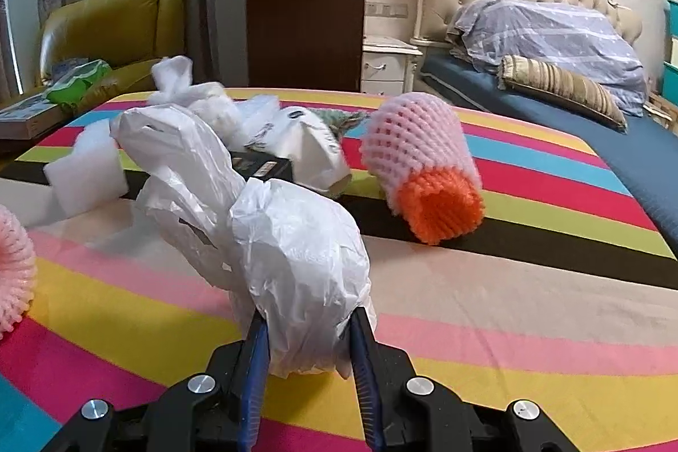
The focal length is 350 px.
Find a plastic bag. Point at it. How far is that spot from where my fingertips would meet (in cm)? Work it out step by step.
Where the fingertips would meet: pixel (312, 331), depth ≈ 12.9 cm
Plastic bag: pixel (288, 254), depth ≈ 11.1 cm
Forward = object depth - fingertip depth = 11.1 - 12.9 = -1.8 cm
Right of the fingertips ≈ -0.8 cm
Down from the fingertips ≈ -3.0 cm
Total distance = sqrt(forward^2 + right^2 + down^2) = sqrt((-1.8)^2 + (-0.8)^2 + (-3.0)^2) = 3.6 cm
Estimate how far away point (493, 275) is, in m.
0.195
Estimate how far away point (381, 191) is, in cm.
26.6
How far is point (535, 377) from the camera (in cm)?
13.9
